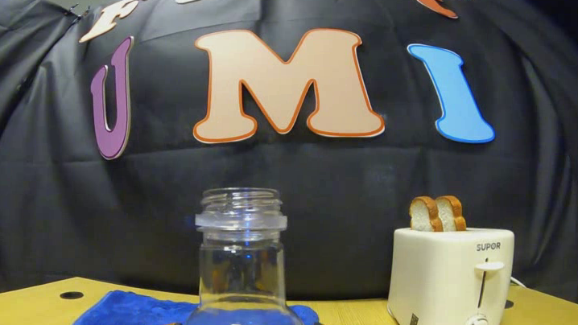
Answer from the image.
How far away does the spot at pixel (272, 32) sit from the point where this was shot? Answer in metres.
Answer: The depth of the spot at pixel (272, 32) is 0.604 metres.
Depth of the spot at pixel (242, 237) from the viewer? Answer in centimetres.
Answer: The range from the camera to the spot at pixel (242, 237) is 10.8 centimetres.
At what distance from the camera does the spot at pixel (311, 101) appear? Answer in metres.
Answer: The z-distance from the camera to the spot at pixel (311, 101) is 0.544 metres.
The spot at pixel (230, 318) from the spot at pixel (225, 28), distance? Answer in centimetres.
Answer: From the spot at pixel (230, 318) to the spot at pixel (225, 28) it is 75.0 centimetres.
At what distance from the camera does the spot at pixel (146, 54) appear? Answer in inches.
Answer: The z-distance from the camera to the spot at pixel (146, 54) is 23.9 inches.
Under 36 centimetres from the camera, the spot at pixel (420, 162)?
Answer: No
